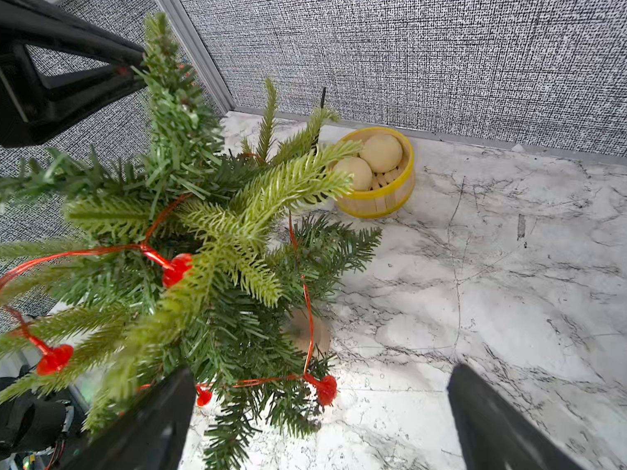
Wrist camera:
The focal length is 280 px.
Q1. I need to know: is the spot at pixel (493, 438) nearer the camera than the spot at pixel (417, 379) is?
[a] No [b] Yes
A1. [b]

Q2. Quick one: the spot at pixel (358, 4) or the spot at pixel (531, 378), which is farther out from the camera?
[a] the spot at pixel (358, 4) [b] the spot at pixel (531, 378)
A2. [a]

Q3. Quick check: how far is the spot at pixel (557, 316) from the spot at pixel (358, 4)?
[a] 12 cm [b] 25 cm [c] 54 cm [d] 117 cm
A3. [c]

